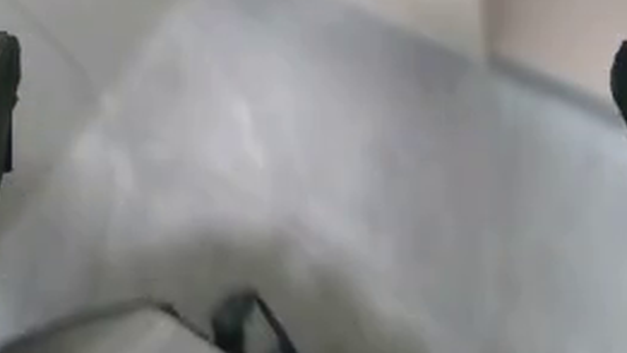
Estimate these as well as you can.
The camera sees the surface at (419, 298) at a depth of 0.85 m.
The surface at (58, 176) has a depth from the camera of 1.00 m.
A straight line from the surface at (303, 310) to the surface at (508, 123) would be 0.31 m long.
